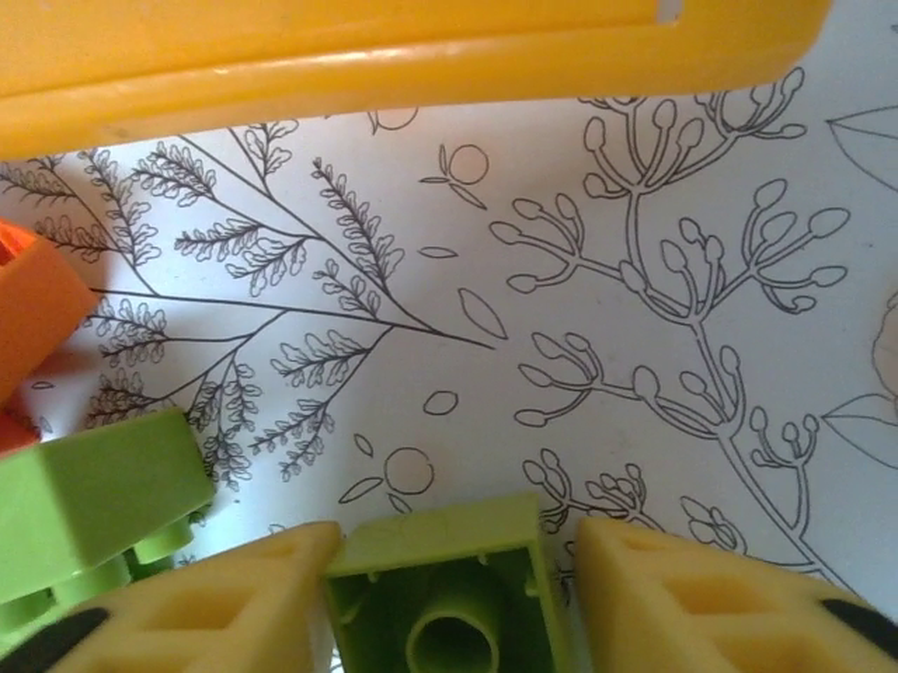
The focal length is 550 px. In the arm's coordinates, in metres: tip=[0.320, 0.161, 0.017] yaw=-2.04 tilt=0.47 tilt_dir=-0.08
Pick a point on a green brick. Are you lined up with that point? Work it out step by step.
Green brick: pixel (441, 589)
Where the gripper would land: (460, 544)
Error right in the picture ≈ 0.000 m
Error up in the picture ≈ -0.004 m
Picture right, in the arm's axes = (cos(yaw), sin(yaw)) = (cos(-2.04), sin(-2.04)) = (-0.452, -0.892)
Picture up, in the arm's axes = (-sin(yaw), cos(yaw)) = (0.892, -0.452)
Move = error right × picture right + error up × picture up = 0.000 × (-0.452, -0.892) + (-0.004) × (0.892, -0.452) = (-0.004, 0.002) m
Target = tip + move = (0.320, 0.161) + (-0.004, 0.002) = (0.316, 0.163) m
Length of the move = √((-0.004)² + 0.002²) = 0.004 m
Lined up (within 0.02 m)? 0.004 < 0.02, so yes
